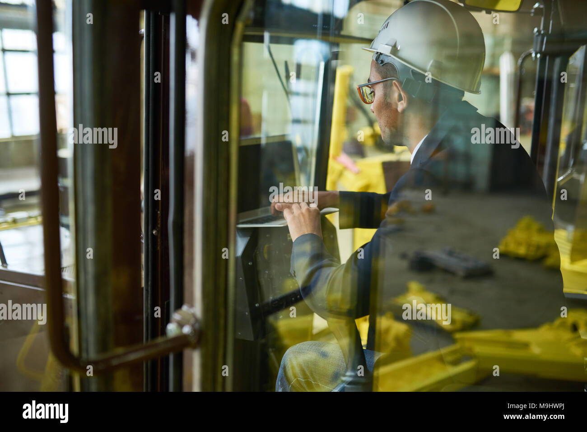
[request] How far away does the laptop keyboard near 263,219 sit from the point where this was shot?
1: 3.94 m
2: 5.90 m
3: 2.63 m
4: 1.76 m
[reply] 4
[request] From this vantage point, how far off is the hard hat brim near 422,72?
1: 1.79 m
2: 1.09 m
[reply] 1
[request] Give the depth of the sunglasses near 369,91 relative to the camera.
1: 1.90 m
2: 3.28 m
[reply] 1
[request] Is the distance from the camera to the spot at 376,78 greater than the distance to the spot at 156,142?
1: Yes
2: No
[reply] 1
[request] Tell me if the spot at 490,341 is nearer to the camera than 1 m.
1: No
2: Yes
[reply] 1
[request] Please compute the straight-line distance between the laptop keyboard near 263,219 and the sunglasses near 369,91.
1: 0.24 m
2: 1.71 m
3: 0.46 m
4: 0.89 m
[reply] 3
